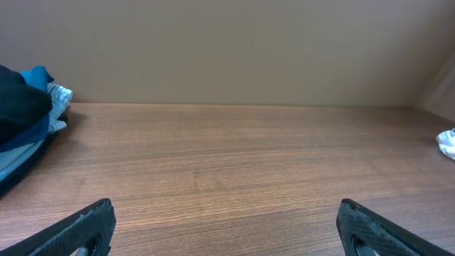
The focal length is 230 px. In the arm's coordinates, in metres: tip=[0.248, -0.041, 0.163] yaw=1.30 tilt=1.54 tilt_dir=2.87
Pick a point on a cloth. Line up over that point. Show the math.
Cloth: pixel (25, 103)
Spot straight below the gripper: below the image
Error right in the image ~ -0.278 m
Error up in the image ~ 0.231 m
Image right, in the arm's axes = (cos(yaw), sin(yaw)) = (cos(1.30), sin(1.30)) = (0.267, 0.964)
Image up, in the arm's axes = (-sin(yaw), cos(yaw)) = (-0.964, 0.267)
Move = error right * image right + error up * image up = -0.278 * (0.267, 0.964) + 0.231 * (-0.964, 0.267) = (-0.297, -0.206) m
New position = tip + move = (0.248, -0.041) + (-0.297, -0.206) = (-0.049, -0.247) m
Length of the move = sqrt((-0.297)**2 + (-0.206)**2) = 0.361 m
Lined up before moving (within 0.02 m)? 0.361 >= 0.02, so no
